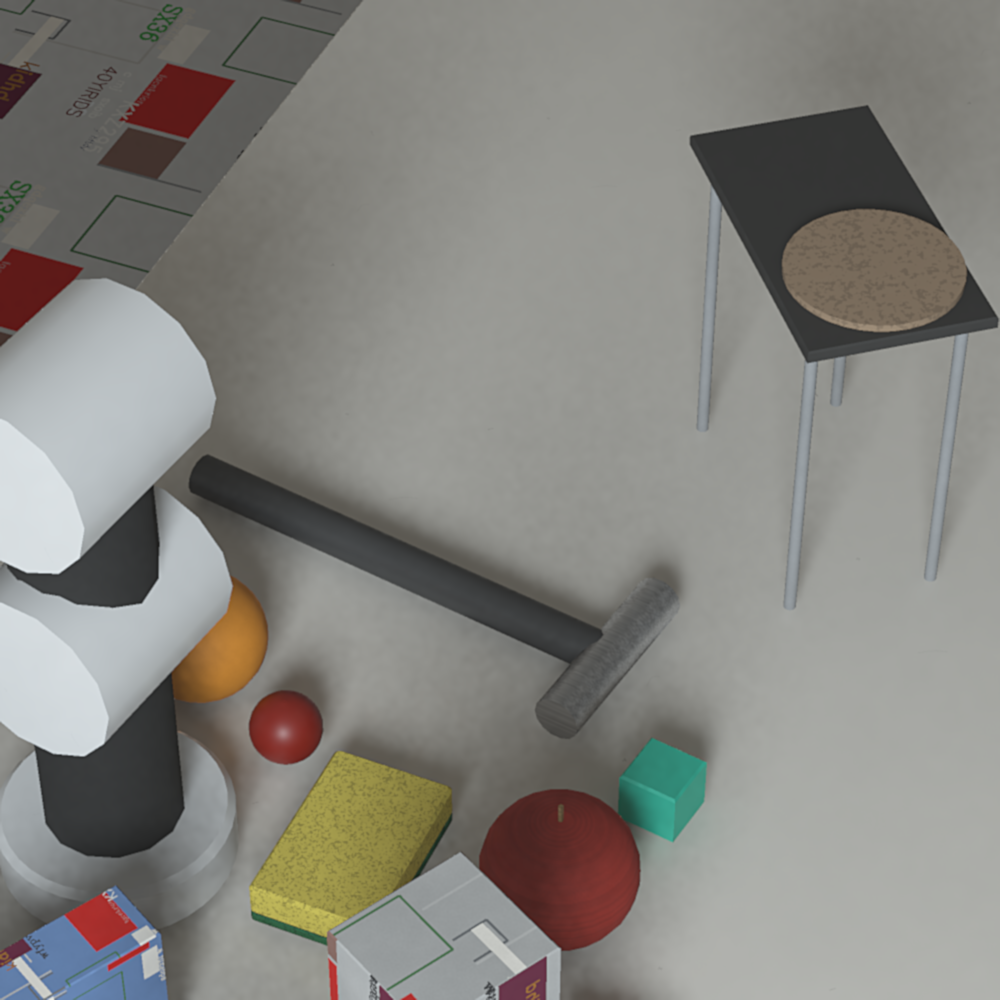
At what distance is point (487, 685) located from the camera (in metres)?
1.770

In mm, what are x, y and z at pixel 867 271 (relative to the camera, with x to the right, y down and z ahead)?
(193, -120, 1701)

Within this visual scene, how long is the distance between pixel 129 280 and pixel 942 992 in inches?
73.32

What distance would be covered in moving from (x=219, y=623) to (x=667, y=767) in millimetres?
250

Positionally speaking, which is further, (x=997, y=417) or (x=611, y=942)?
(x=997, y=417)

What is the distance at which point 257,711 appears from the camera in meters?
1.709

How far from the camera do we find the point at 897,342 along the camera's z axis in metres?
1.671

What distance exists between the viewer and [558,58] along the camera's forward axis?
7.208ft

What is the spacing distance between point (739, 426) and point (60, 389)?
1.956 ft

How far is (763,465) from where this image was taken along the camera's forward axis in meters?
1.900

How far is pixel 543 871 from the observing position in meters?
1.586

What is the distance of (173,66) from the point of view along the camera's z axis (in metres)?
3.587

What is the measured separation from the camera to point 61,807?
1618 mm

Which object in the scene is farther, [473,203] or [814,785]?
[473,203]

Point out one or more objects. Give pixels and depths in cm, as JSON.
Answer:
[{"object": "sponge", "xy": [349, 846], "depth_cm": 165.1}, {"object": "block", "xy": [662, 789], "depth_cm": 167.0}]

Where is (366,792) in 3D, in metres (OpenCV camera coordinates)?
(-0.069, 0.152, 1.678)

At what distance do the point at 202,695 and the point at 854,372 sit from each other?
0.475 meters

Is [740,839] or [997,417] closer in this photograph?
[740,839]
